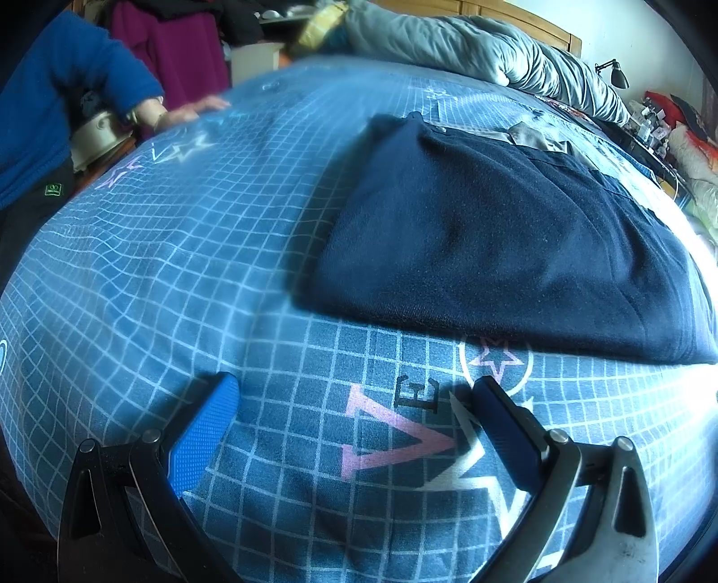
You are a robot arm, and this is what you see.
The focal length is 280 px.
(1) Give a pixel on the blue grid-patterned bed cover, and its distance along the optical axis in inches.
Solution: (180, 251), 5.8 inches
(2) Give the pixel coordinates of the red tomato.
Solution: There isn't a red tomato in this view.
